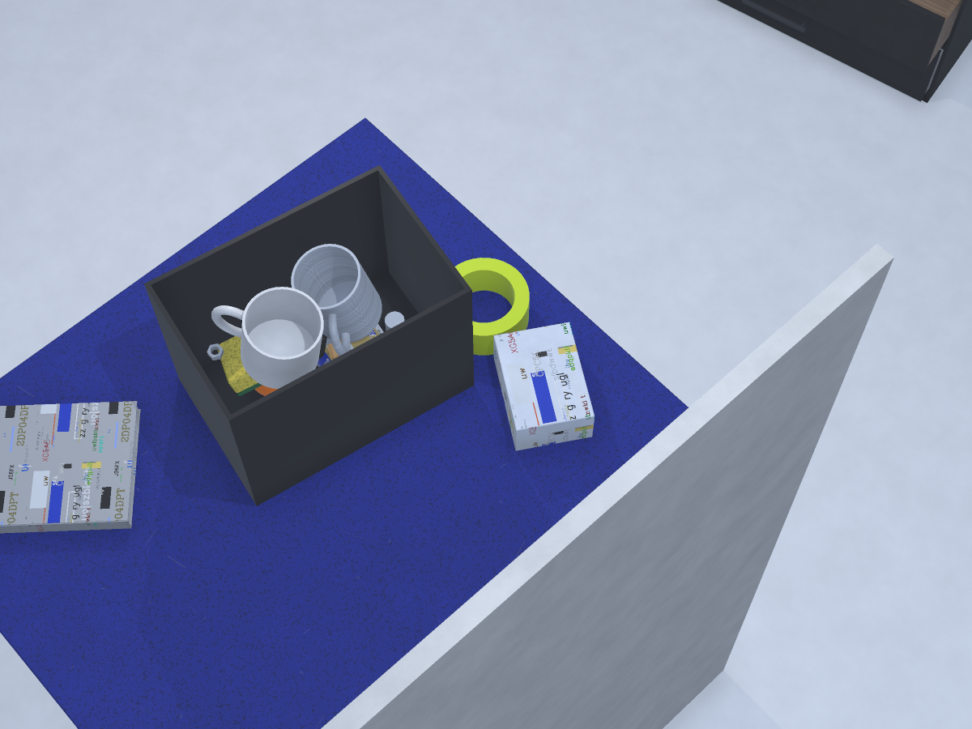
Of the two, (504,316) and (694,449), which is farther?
(504,316)

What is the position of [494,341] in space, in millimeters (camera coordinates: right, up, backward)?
(10, 28, -1866)

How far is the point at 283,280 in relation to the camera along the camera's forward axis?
1.846 meters

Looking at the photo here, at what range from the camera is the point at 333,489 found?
1824 millimetres

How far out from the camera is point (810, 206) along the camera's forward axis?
2.820m

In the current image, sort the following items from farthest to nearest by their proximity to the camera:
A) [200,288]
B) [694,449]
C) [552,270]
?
[552,270], [200,288], [694,449]

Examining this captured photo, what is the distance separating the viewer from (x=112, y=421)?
6.053 ft

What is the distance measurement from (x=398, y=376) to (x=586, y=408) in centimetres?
22.6

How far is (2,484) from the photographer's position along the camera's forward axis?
1.805 m

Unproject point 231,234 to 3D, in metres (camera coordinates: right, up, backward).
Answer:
(-0.328, 0.168, -2.000)

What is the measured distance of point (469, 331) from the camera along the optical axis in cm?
177.3

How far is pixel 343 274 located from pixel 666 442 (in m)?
0.642

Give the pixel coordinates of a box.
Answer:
(543, 386)

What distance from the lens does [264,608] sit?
5.752 feet

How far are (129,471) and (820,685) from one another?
115.3 cm

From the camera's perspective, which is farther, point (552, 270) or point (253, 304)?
point (552, 270)

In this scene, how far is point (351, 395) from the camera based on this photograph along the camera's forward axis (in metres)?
1.733

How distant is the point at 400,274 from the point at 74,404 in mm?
423
